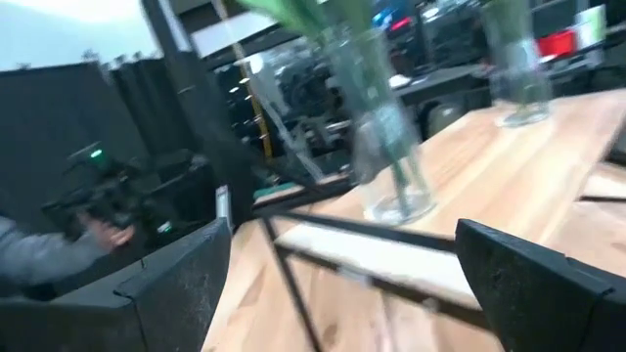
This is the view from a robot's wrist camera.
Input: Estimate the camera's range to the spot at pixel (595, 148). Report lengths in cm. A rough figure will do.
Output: 26 cm.
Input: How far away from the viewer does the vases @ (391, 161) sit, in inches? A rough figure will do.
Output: 10 in.
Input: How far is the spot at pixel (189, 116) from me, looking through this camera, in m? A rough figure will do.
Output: 0.75 m.
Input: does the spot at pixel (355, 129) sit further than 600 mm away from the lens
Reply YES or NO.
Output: NO.
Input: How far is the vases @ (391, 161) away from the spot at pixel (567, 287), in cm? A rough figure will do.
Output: 19 cm.
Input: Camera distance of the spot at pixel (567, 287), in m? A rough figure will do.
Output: 0.06 m.
